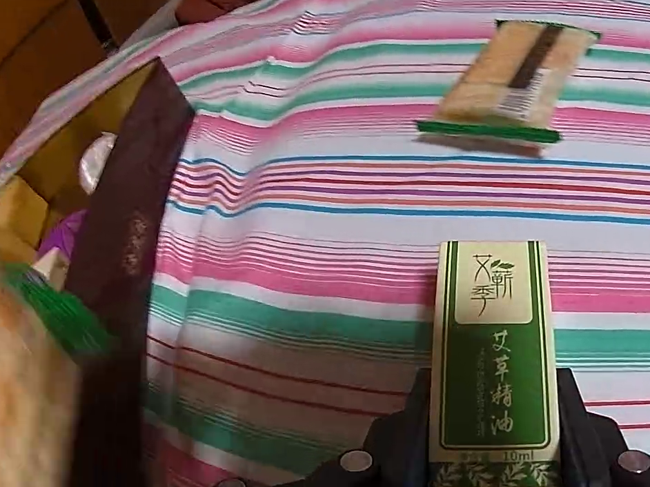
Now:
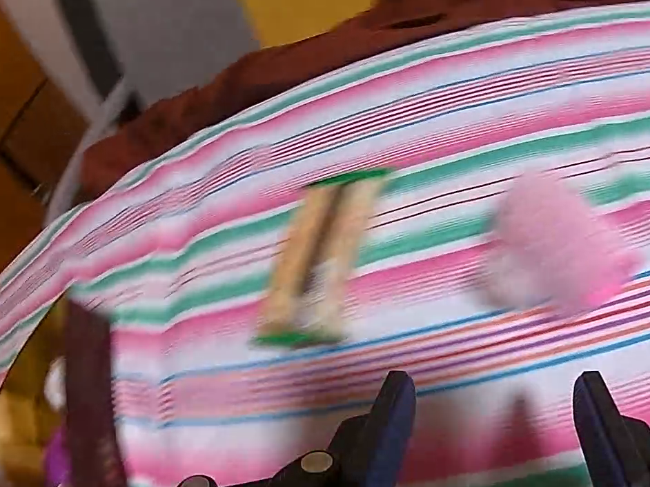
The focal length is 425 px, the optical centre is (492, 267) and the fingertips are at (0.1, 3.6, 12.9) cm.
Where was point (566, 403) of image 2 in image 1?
out of view
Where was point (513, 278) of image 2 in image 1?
out of view
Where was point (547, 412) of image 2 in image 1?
out of view
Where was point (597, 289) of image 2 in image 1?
out of view
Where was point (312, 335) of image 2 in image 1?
[514, 131]
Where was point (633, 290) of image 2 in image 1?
out of view
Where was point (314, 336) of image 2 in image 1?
[516, 133]
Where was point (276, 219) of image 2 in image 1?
[451, 47]
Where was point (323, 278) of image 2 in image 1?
[542, 80]
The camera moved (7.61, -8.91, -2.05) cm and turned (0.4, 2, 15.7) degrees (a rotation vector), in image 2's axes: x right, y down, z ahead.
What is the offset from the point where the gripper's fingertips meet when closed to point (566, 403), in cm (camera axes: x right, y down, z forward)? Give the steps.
Match in image 1: out of view, so can't triangulate
Estimated depth ≈ 17.4 cm
Right of the camera ≈ 3.2 cm
Down from the camera ≈ 5.8 cm
From the fingertips = (right, down, depth) - fingertips = (3.2, 5.8, 17.4) - (0.1, 3.6, 12.9) = (3.1, 2.2, 4.5) cm
Would the fingertips close on that exact spot? no
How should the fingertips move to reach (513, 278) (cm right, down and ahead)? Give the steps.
Match in image 1: out of view, so can't triangulate
Estimated depth ≈ 18.9 cm
Right of the camera = (x - centre x) * depth / focal length = (513 - 492) * 18.9 / 425 = 0.9 cm
Down from the camera = (y - centre y) * depth / focal length = (278 - 267) * 18.9 / 425 = 0.5 cm
From the fingertips = (right, down, depth) - fingertips = (0.9, 0.5, 18.9) - (0.1, 3.6, 12.9) = (0.8, -3.1, 6.0) cm
Would the fingertips close on that exact spot? no
